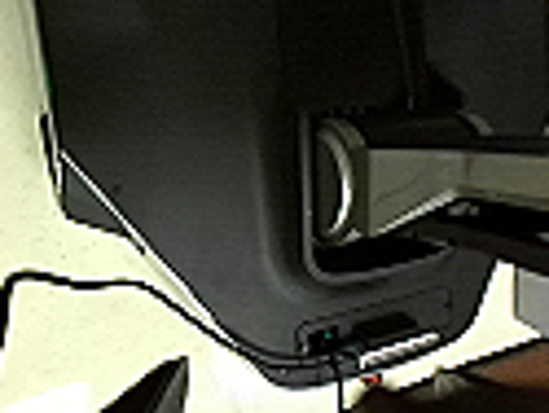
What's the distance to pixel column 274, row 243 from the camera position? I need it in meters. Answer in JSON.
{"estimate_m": 0.417}
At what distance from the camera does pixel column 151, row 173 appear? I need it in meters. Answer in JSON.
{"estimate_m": 0.376}
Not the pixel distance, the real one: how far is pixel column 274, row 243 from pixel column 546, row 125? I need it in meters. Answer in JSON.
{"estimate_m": 0.460}
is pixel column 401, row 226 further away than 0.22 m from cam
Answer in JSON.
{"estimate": true}
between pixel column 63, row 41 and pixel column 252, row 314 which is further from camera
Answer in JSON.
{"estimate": "pixel column 252, row 314"}
